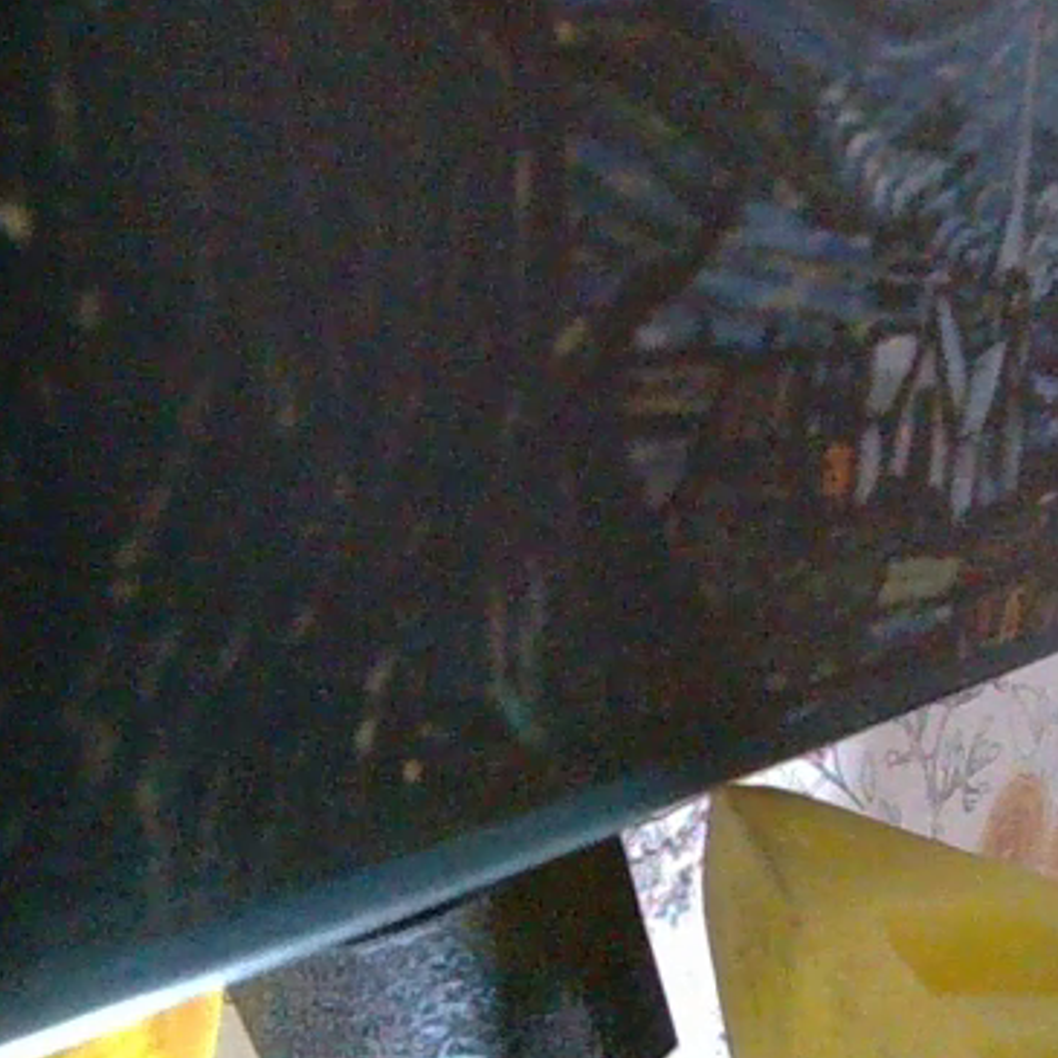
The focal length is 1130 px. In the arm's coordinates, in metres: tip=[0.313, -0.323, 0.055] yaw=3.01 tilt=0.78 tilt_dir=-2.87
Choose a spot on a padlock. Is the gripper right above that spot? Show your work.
Padlock: pixel (439, 1001)
Going straight down, the gripper lands at: (469, 849)
Offset right in the picture ~ -0.016 m
Offset up in the picture ~ 0.001 m
Picture right, in the arm's axes = (cos(yaw), sin(yaw)) = (cos(3.01), sin(3.01)) = (-0.991, 0.131)
Picture up, in the arm's axes = (-sin(yaw), cos(yaw)) = (-0.131, -0.991)
Move = offset right * picture right + offset up * picture up = -0.016 * (-0.991, 0.131) + 0.001 * (-0.131, -0.991) = (0.016, -0.003) m
Goal = tip + move = (0.313, -0.323) + (0.016, -0.003) = (0.329, -0.326) m
Length of the move = sqrt(0.016**2 + (-0.003)**2) = 0.016 m
Lined up (within 0.02 m)? 0.016 < 0.02, so yes
